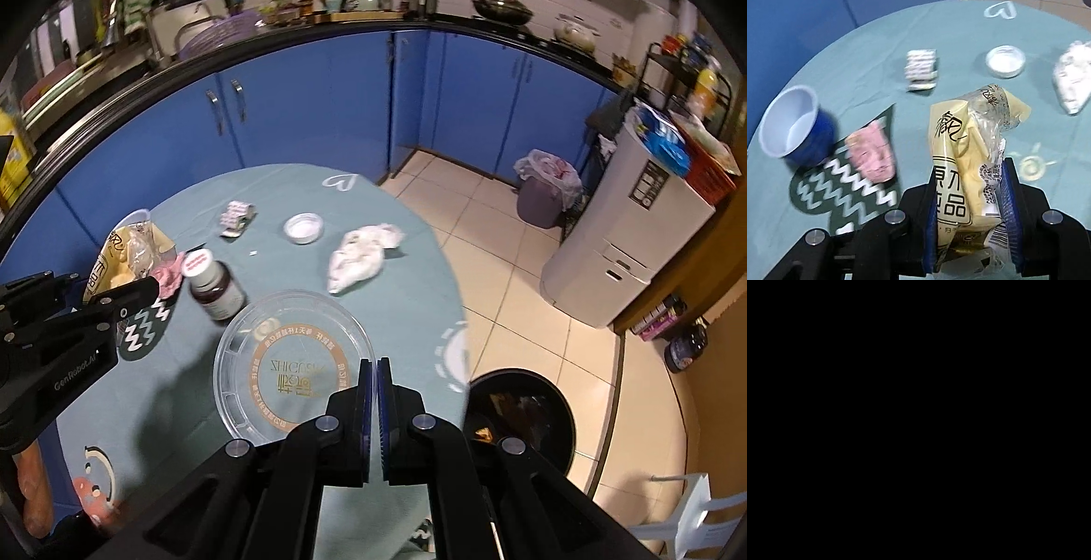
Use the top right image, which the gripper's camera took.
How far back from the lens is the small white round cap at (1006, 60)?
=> Approximately 27.1 cm.
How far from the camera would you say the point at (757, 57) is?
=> Approximately 36.9 cm.
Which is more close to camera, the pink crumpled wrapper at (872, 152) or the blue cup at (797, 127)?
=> The pink crumpled wrapper.
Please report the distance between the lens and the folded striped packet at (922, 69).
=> Approximately 28.3 cm.
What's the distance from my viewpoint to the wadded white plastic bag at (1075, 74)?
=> Approximately 22.8 cm.
